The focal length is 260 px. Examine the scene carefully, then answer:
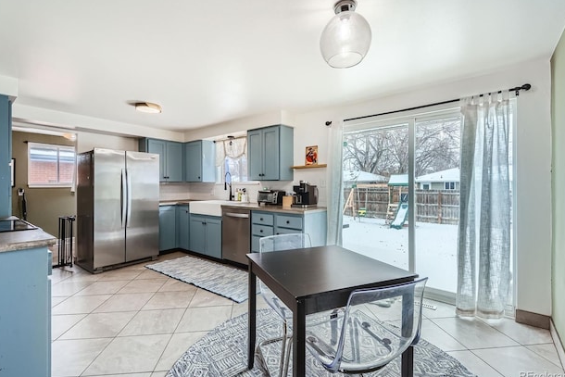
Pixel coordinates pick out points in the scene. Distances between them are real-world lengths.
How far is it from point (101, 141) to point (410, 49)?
478cm

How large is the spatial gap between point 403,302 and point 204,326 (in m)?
1.77

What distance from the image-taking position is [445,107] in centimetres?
273

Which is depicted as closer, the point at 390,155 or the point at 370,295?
the point at 370,295

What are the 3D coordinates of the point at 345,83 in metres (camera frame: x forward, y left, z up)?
(2.77, -0.66, 1.11)

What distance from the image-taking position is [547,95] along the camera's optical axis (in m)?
2.21

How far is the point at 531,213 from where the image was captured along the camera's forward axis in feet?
7.46

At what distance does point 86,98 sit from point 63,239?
2.30 meters

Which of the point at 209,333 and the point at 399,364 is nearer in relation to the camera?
the point at 399,364

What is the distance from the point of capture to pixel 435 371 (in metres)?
1.75

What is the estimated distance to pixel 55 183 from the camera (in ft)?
17.4

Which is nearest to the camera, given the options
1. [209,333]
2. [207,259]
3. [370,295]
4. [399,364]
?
[370,295]

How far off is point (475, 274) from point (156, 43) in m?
3.38

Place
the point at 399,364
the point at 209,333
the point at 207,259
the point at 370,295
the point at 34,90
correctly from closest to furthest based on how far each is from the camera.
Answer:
1. the point at 370,295
2. the point at 399,364
3. the point at 209,333
4. the point at 34,90
5. the point at 207,259

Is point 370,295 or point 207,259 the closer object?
point 370,295

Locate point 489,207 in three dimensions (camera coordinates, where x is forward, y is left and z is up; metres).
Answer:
(2.37, -1.87, -0.17)

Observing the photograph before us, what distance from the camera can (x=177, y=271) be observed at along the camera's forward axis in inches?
145

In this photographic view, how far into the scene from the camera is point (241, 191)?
184 inches

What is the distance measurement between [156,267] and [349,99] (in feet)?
11.8

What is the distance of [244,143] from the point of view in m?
4.75

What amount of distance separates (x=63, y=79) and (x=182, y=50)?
1.50 meters

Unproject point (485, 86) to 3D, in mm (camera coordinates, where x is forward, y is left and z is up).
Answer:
(2501, -1945, 976)

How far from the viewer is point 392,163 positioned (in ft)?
10.4
